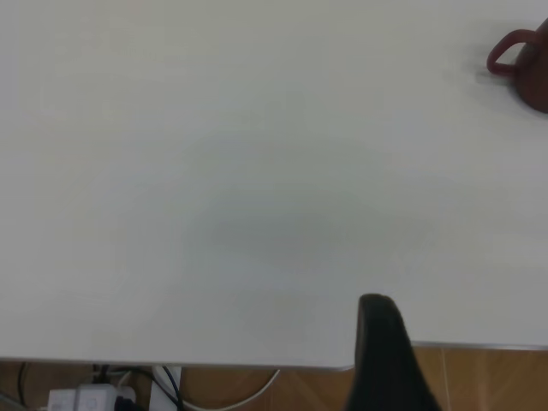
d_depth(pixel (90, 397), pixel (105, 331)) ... 109 cm
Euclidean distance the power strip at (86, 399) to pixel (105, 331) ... 124 cm
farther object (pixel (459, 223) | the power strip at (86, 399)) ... the power strip at (86, 399)
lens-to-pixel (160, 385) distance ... 159 cm
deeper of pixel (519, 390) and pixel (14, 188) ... pixel (519, 390)
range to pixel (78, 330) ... 46 cm
